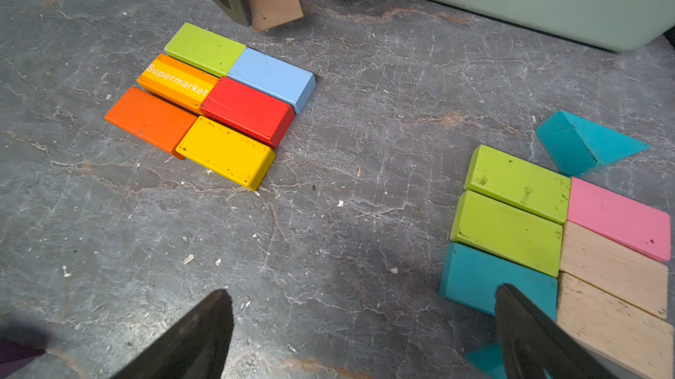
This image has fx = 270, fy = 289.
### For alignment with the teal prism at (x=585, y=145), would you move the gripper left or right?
I'm going with right.

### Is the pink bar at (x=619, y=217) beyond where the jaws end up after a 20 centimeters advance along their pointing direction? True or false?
false

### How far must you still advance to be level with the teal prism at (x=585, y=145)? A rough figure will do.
Looks like 10 centimeters.

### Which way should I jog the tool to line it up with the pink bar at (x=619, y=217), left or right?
Looks like right.

